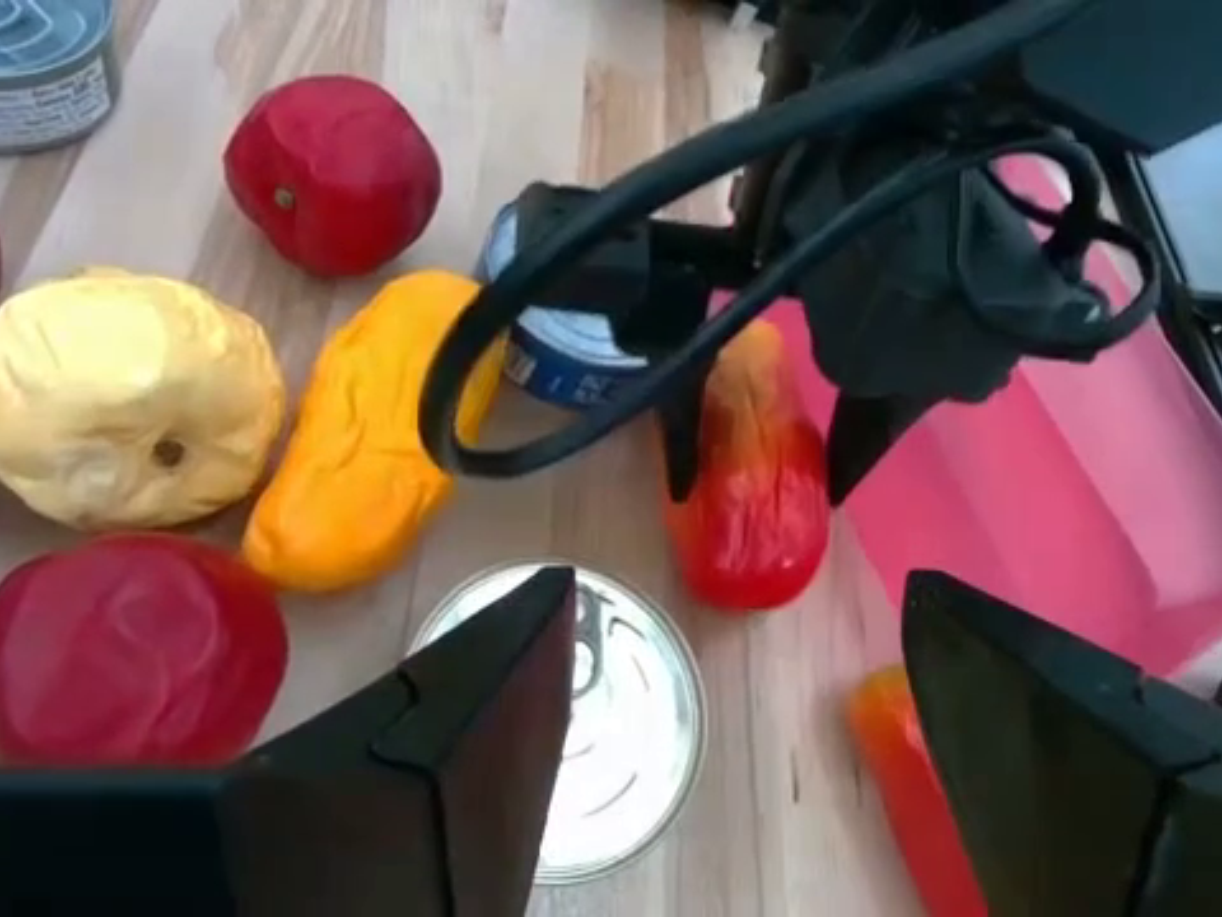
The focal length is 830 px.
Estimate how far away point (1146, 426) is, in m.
0.398
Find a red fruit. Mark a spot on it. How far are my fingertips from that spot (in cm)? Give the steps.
Where the fingertips would meet: pixel (744, 603), depth ≈ 10.9 cm
Red fruit: pixel (332, 164), depth ≈ 26.1 cm
Ahead = object depth − fingertip depth = 26.1 − 10.9 = 15.2 cm
Right of the fingertips ≈ -11.5 cm
Down from the fingertips ≈ -11.2 cm
Total distance = √(ahead² + right² + down²) = √(15.2² + (-11.5)² + (-11.2)²) = 22.1 cm
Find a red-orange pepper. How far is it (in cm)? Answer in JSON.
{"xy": [884, 724], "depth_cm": 28.0}
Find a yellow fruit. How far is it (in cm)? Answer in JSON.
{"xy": [120, 378], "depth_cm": 19.4}
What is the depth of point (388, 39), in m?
0.370
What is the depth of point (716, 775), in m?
0.277
